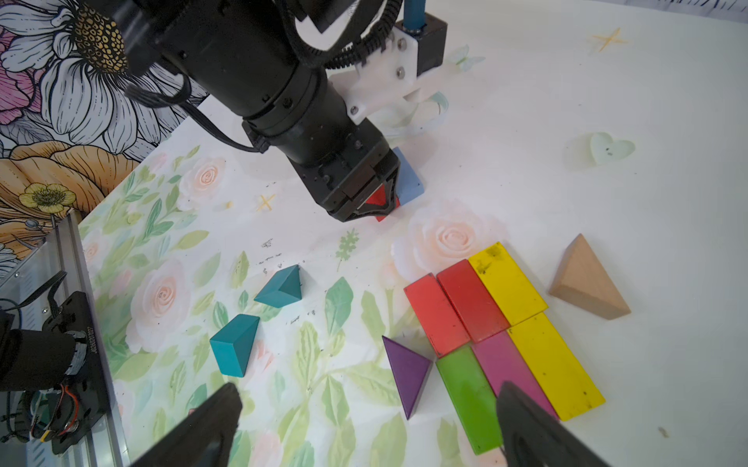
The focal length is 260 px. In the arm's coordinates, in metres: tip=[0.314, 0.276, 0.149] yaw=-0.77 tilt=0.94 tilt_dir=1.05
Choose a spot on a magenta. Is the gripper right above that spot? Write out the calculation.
Magenta: pixel (506, 363)
Where the gripper would land: (416, 384)
Gap right in the image ≈ 0.064 m
Gap up in the image ≈ 0.013 m
Image right, in the arm's axes = (cos(yaw), sin(yaw)) = (cos(-0.77), sin(-0.77)) = (0.718, -0.696)
Image up, in the arm's axes = (-sin(yaw), cos(yaw)) = (0.696, 0.718)
Move = gap right × image right + gap up × image up = 0.064 × (0.718, -0.696) + 0.013 × (0.696, 0.718) = (0.055, -0.035) m
New position = tip + move = (0.314, 0.276) + (0.055, -0.035) = (0.369, 0.241) m
Distance to move = √(0.055² + (-0.035)²) = 0.065 m
Lined up (within 0.02 m)? 0.065 ≥ 0.02, so no
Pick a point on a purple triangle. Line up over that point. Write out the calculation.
Purple triangle: pixel (407, 372)
Where the gripper would land: (416, 384)
Gap right in the image ≈ -0.006 m
Gap up in the image ≈ 0.006 m
Image right, in the arm's axes = (cos(yaw), sin(yaw)) = (cos(-0.77), sin(-0.77)) = (0.718, -0.696)
Image up, in the arm's axes = (-sin(yaw), cos(yaw)) = (0.696, 0.718)
Move = gap right × image right + gap up × image up = -0.006 × (0.718, -0.696) + 0.006 × (0.696, 0.718) = (0.000, 0.008) m
New position = tip + move = (0.314, 0.276) + (0.000, 0.008) = (0.314, 0.284) m
Distance to move = √(0.000² + 0.008²) = 0.008 m
Lined up before the move (within 0.02 m)? 0.008 < 0.02, so yes
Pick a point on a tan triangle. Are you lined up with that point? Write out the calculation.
Tan triangle: pixel (587, 280)
Where the gripper would land: (416, 384)
Gap right in the image ≈ 0.123 m
Gap up in the image ≈ 0.062 m
Image right, in the arm's axes = (cos(yaw), sin(yaw)) = (cos(-0.77), sin(-0.77)) = (0.718, -0.696)
Image up, in the arm's axes = (-sin(yaw), cos(yaw)) = (0.696, 0.718)
Move = gap right × image right + gap up × image up = 0.123 × (0.718, -0.696) + 0.062 × (0.696, 0.718) = (0.131, -0.041) m
New position = tip + move = (0.314, 0.276) + (0.131, -0.041) = (0.445, 0.235) m
Distance to move = √(0.131² + (-0.041)²) = 0.137 m
Lined up (within 0.02 m)? 0.137 ≥ 0.02, so no
